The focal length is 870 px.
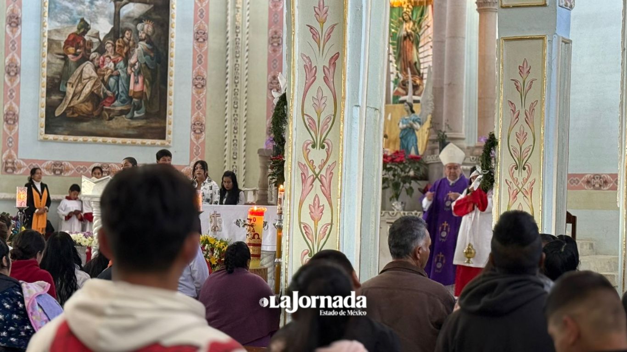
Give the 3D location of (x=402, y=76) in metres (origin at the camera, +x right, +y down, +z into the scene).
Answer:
(1.47, -1.65, 14.40)

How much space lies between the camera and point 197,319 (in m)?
1.55

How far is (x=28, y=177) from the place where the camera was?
1395 cm

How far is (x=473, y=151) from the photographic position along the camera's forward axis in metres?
13.3

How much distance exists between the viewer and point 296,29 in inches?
205

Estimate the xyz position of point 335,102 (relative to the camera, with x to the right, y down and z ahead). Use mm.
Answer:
(132, -436, 5176)

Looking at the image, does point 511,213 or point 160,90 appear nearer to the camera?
point 511,213

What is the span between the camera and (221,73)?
15305 millimetres

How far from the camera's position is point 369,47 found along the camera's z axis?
5289mm

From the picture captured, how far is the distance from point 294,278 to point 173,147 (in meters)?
13.2

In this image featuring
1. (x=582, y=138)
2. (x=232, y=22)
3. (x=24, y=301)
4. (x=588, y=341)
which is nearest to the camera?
(x=588, y=341)

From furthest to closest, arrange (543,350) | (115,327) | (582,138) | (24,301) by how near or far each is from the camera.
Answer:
(582,138)
(24,301)
(543,350)
(115,327)

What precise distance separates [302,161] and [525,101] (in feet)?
10.9

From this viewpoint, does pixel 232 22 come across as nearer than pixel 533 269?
No

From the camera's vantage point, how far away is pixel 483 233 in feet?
30.6

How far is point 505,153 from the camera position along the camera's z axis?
7895 mm

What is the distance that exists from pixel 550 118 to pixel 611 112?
5.32 m

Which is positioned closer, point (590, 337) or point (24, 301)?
point (590, 337)

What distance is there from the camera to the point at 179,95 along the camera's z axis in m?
15.1

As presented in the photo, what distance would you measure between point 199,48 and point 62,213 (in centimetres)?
375

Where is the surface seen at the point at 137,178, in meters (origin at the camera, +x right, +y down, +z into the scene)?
(-0.32, 0.01, 1.59)

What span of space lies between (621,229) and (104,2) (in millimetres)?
10242

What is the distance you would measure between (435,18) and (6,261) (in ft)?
35.7
